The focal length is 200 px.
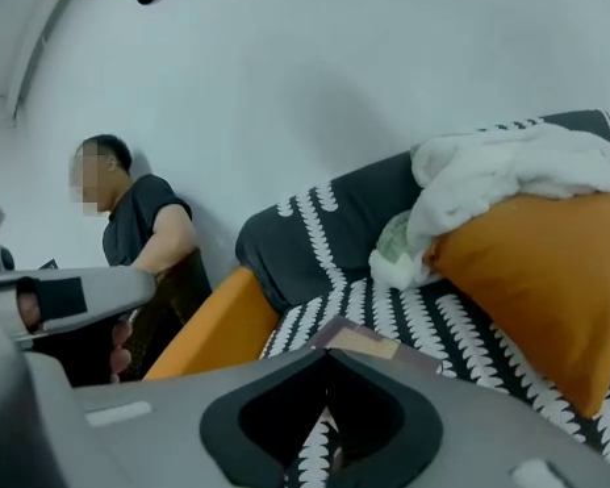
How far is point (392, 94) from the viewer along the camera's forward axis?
43.1 cm

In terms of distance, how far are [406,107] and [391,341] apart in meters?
0.563

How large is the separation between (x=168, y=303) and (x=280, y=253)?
323 millimetres

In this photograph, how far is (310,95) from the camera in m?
0.477

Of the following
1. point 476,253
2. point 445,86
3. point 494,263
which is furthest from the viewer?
point 445,86

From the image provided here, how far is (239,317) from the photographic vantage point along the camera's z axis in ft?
1.526

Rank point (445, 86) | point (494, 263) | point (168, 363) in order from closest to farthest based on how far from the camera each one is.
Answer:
1. point (494, 263)
2. point (168, 363)
3. point (445, 86)

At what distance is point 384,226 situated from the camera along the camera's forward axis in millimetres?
477

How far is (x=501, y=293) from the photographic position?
0.612ft

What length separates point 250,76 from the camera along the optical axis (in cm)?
48.2

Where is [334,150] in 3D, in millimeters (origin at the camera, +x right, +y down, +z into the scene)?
(78, -260, 525)

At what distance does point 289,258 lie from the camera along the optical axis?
573 millimetres

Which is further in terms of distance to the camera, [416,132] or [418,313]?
[416,132]

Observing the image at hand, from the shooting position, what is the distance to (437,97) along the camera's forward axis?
0.404 metres

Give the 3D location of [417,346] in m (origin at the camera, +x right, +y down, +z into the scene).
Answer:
(0.177, 0.165, 0.266)

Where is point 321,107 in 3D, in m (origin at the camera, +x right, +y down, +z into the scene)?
(0.036, -0.371, 0.485)

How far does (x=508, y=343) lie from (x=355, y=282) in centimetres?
39.5

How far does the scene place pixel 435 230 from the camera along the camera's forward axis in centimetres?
32.3

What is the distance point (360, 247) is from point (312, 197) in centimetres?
19.0

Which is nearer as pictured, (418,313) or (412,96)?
(418,313)

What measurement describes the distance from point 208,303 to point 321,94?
606 mm

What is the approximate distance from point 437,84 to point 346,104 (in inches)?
10.21
